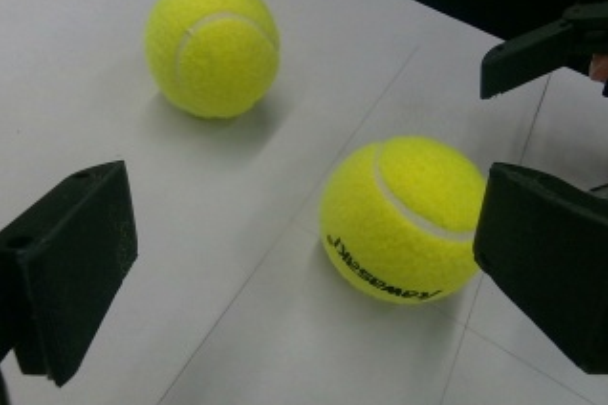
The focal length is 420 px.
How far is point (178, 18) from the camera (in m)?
0.18
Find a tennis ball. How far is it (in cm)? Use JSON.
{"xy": [404, 190], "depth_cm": 14.1}
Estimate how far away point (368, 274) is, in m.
0.15
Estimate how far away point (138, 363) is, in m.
0.15
